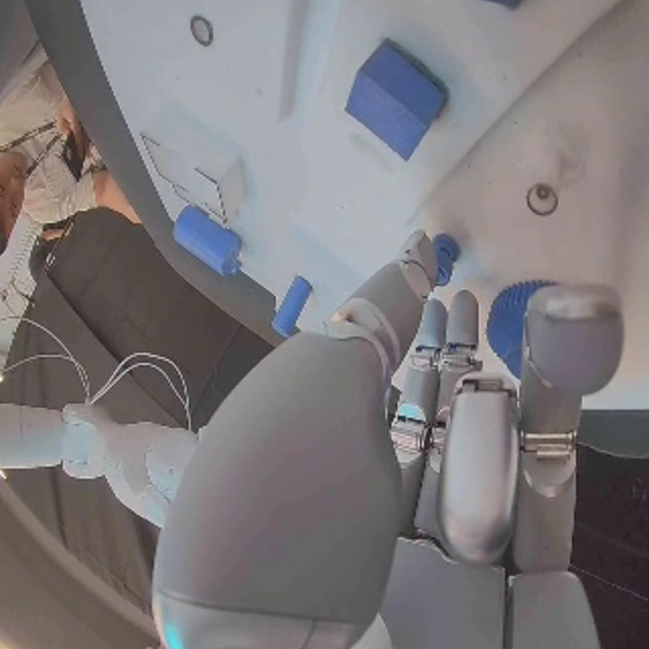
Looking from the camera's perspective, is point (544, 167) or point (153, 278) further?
point (153, 278)

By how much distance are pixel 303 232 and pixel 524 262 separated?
0.131 metres

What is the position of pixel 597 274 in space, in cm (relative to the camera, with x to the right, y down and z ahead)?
(10.3, -2.0, 7.2)

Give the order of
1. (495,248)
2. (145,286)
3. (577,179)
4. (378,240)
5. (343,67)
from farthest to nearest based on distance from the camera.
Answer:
(145,286)
(378,240)
(495,248)
(343,67)
(577,179)

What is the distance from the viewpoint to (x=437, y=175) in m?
0.091

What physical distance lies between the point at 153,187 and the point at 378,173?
0.327m

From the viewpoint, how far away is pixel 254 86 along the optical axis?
0.104 metres

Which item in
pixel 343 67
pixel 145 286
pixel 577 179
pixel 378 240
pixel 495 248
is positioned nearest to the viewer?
pixel 577 179

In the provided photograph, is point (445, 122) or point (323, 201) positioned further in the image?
point (323, 201)

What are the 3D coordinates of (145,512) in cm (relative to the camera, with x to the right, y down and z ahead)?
(-25.8, 19.5, 30.1)

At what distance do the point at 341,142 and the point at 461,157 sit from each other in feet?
0.160

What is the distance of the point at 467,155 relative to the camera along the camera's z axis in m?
0.081

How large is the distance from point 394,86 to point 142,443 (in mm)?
449

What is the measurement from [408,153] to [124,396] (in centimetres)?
158.7

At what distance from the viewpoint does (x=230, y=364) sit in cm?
128.4

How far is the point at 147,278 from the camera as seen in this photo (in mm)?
1351

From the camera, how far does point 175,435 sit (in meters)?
0.364

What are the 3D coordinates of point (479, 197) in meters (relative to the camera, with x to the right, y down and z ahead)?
(0.057, -0.040, 0.090)

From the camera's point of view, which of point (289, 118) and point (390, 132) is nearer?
point (390, 132)

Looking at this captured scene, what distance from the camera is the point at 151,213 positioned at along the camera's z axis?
0.421 m

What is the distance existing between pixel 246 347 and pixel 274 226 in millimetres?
1169

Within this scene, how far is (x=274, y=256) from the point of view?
0.236 meters

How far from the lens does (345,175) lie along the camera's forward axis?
0.394 ft
